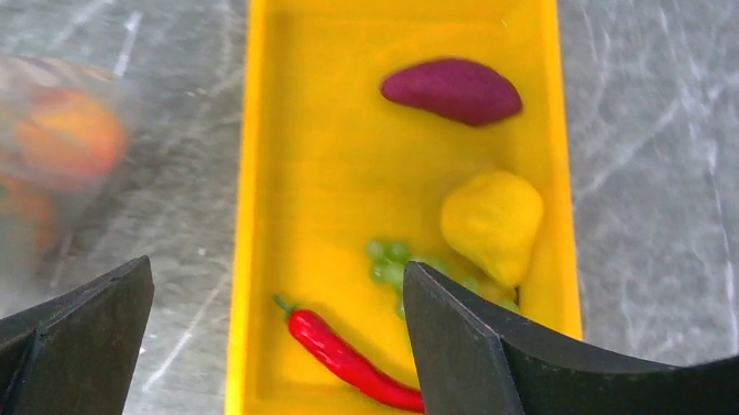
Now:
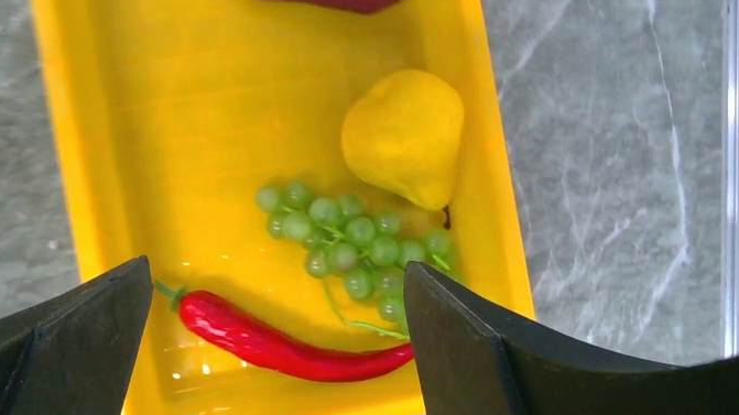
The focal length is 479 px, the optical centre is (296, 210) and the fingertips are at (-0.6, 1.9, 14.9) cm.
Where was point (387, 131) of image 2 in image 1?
[481, 211]
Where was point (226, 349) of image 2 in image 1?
[320, 360]
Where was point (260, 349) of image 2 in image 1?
[348, 365]
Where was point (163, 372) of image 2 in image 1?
[266, 367]
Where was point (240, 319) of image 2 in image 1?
[336, 339]
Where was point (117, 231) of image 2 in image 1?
[257, 252]
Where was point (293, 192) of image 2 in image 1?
[395, 248]
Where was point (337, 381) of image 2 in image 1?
[402, 408]
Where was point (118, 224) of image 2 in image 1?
[259, 246]
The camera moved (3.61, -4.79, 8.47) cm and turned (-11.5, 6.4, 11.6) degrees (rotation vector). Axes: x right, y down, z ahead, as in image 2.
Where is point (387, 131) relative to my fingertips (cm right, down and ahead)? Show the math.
Match in image 1: (481, 211)
Lens distortion: small
With the camera's turn undone = (481, 211) rotated by (11.5, -6.4, -11.6) degrees = (413, 84)
Shift in y = 84 - 131 = -47 px
Pixels from centre = 84 - 210 = -126 px
Depth = (focal length · move down - pixels from centre · move ahead) / shift = (479 · (-4.79) - (-126) · 8.47) / (-47) = (-2294.41 - (-1067.22)) / (-47) = -1227.19 / (-47) = 26.1 cm
Right of the camera = (x - centre x) · depth / focal length = (387 - 296) · 26.1 / 479 = 5.0 cm
Down from the camera = (y - centre y) · depth / focal length = (131 - 210) · 26.1 / 479 = -4.3 cm
From the fingertips = (right, down, depth) - fingertips = (5.0, -4.3, 26.1) - (-0.6, 1.9, 14.9) = (5.6, -6.2, 11.2) cm
Would closing now pinch that exact spot? no
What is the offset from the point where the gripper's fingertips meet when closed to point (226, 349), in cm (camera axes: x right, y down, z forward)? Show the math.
Match in image 1: (320, 360)
Lens distortion: small
With the camera's turn undone = (320, 360) rotated by (11.5, -6.4, -11.6) degrees = (286, 258)
Shift in y = 258 - 349 = -91 px
Pixels from centre = 258 - 210 = 48 px
Depth = (focal length · move down - pixels from centre · move ahead) / shift = (479 · (-4.79) - 48 · 8.47) / (-91) = (-2294.41 - 406.56) / (-91) = -2700.97 / (-91) = 29.7 cm
Right of the camera = (x - centre x) · depth / focal length = (226 - 296) · 29.7 / 479 = -4.3 cm
Down from the camera = (y - centre y) · depth / focal length = (349 - 210) · 29.7 / 479 = 8.6 cm
From the fingertips = (right, down, depth) - fingertips = (-4.3, 8.6, 29.7) - (-0.6, 1.9, 14.9) = (-3.7, 6.7, 14.8) cm
Would closing now pinch that exact spot? no
